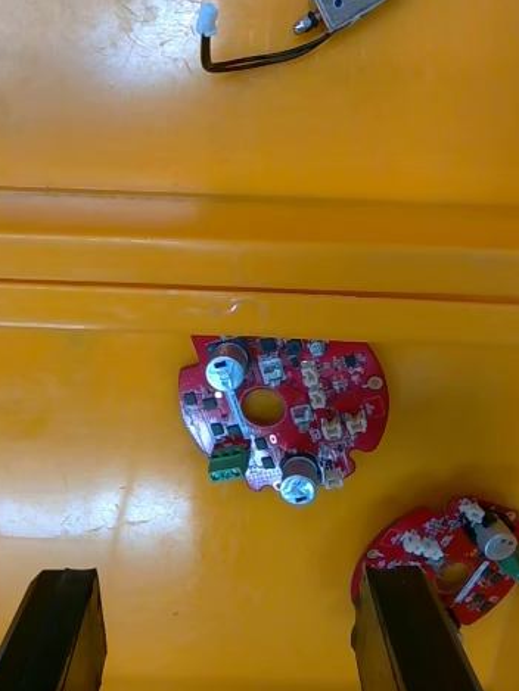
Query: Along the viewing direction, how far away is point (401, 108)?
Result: Depth: 0.222 meters.
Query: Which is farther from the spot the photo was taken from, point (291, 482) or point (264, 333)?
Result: Point (291, 482) is further.
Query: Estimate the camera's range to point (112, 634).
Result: The camera is 0.317 meters from point (112, 634).
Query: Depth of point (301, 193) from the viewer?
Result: About 0.233 meters from the camera.
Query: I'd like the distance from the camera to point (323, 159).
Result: Close to 0.228 meters.
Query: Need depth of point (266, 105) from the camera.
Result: Point (266, 105) sits about 0.220 meters away.
